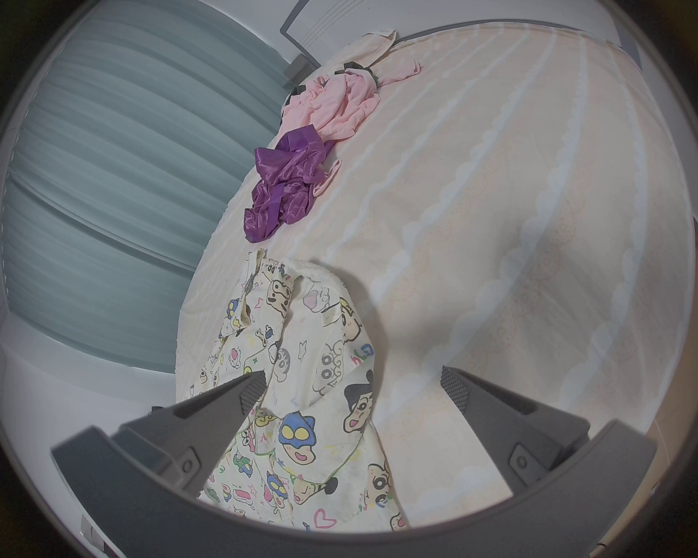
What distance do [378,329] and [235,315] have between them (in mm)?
280

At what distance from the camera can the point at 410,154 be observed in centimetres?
19.1

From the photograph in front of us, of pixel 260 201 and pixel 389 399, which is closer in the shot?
pixel 389 399

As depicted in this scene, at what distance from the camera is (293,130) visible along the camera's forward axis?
28.1 cm

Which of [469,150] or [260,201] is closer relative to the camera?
[469,150]

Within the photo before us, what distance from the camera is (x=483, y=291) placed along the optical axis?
109 mm

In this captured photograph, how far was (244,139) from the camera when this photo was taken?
1.024m

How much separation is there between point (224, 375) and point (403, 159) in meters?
0.452

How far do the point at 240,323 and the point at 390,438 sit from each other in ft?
0.942

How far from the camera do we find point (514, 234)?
0.104m

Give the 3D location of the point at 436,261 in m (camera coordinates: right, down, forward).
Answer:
(0.068, -0.015, 0.138)

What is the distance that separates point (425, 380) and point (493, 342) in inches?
2.02

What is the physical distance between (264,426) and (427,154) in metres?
0.368

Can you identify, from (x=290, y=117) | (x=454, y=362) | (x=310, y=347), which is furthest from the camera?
(x=290, y=117)

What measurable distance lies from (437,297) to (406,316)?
2.7 cm

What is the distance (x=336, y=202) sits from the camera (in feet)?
0.804

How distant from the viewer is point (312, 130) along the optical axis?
274mm

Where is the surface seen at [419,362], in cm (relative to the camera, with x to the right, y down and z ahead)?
(5.0, 5.7, 12.1)

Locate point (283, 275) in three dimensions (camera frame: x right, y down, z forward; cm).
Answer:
(-8.1, -0.6, 23.0)

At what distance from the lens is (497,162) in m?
0.123

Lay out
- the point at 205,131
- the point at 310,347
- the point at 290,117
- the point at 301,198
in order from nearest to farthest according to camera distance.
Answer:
the point at 310,347, the point at 301,198, the point at 290,117, the point at 205,131

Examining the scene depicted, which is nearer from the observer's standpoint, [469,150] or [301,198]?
[469,150]

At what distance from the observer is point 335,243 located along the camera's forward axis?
0.218 meters
